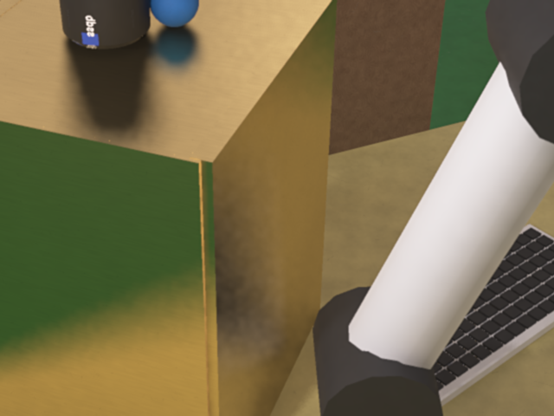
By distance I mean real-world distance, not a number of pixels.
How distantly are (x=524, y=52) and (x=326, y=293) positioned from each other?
61.4cm

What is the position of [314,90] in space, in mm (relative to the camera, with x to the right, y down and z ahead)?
(34, -106, 922)

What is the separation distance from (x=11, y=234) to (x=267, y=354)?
11.16 inches

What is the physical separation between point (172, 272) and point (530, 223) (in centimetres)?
66.5

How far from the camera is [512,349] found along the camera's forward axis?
1.093 m

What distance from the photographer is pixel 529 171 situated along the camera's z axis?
656 mm

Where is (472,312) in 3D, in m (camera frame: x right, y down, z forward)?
(0.218, 0.116, 1.137)

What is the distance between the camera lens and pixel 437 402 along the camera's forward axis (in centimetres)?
75.9

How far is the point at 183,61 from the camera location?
81.7 centimetres

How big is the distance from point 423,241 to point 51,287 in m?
0.311

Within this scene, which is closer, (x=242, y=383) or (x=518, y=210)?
(x=518, y=210)

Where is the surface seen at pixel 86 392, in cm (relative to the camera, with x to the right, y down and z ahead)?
(-16.7, 16.1, 88.6)

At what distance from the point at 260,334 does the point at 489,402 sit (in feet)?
0.909

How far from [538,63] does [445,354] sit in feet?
1.775

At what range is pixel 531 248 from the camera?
1.228 m

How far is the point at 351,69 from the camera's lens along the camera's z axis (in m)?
1.812

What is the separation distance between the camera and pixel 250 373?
91.8 centimetres

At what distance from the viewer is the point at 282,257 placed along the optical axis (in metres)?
0.940

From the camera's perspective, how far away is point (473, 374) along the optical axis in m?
1.060
